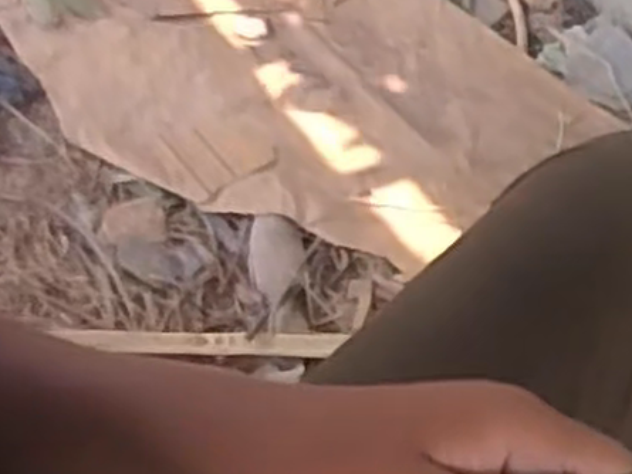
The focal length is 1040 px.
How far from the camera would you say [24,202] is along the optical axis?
115.2 cm

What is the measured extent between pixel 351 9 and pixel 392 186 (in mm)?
347

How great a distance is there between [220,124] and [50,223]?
0.24 meters

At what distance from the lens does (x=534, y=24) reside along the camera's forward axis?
1.35 m

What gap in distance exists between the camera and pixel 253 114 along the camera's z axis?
49.72 inches

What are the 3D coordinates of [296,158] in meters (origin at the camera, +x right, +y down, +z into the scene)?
(-0.019, -0.087, 1.190)

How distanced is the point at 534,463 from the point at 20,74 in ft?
3.57

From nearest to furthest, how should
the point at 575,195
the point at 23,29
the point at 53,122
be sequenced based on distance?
the point at 575,195
the point at 53,122
the point at 23,29

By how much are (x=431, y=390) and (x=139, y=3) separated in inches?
45.97

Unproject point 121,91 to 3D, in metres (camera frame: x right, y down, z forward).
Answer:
(-0.224, -0.168, 1.279)

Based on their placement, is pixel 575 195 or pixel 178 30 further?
pixel 178 30

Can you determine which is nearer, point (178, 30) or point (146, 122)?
point (146, 122)

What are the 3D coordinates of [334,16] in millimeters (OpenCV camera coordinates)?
(28, -287, 1401)

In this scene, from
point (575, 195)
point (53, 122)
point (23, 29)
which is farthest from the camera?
point (23, 29)

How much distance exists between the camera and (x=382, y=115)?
1.27 metres

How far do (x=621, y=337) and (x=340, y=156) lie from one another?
2.388 feet

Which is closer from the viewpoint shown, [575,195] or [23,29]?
[575,195]

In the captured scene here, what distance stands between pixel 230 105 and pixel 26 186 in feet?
0.84

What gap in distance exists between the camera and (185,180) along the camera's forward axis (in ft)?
3.85

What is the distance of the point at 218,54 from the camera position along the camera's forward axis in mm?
1337

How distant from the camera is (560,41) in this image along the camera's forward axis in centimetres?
132.8

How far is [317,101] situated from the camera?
1277 millimetres

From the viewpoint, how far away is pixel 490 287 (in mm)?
529
